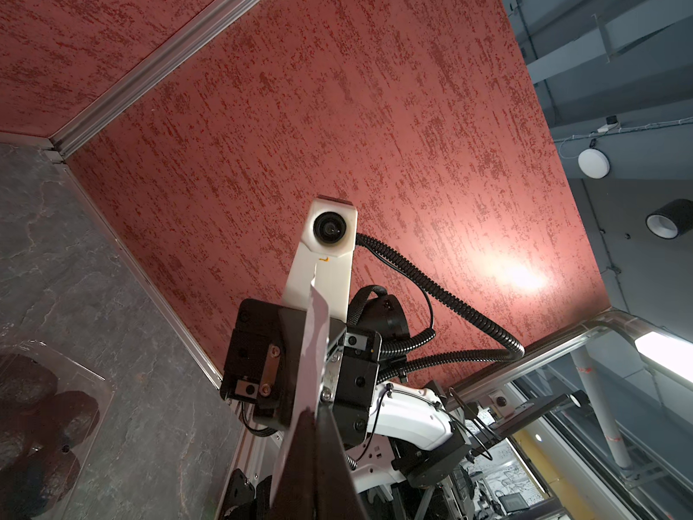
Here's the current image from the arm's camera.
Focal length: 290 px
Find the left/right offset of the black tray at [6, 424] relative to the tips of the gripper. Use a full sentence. In the left-right direction, the black tray at [6, 424] is displaced from the claw by 30.0 centimeters to the left.
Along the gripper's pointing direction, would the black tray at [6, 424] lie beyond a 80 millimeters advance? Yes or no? Yes
